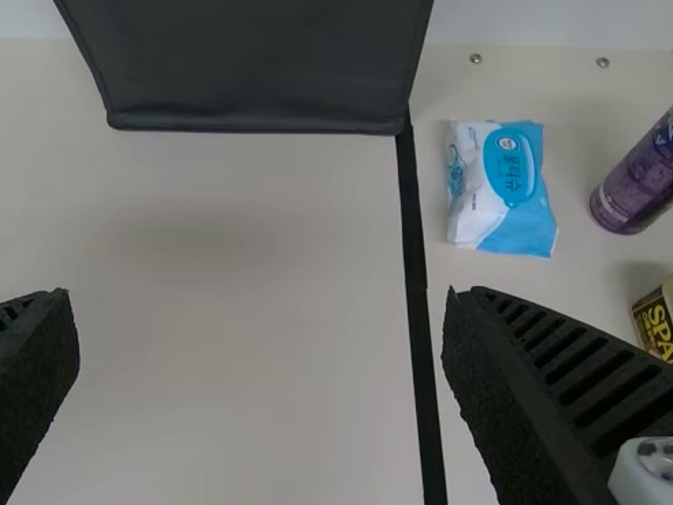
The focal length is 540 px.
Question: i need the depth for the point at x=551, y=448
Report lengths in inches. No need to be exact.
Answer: 3 in

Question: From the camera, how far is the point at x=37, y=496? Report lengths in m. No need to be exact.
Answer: 0.37 m

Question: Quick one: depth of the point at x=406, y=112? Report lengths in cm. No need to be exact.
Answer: 56 cm

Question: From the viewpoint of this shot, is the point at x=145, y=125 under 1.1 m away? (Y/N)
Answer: Y

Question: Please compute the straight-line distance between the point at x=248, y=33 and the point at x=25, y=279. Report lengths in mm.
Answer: 283 mm

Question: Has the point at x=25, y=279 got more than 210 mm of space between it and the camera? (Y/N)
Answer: Y

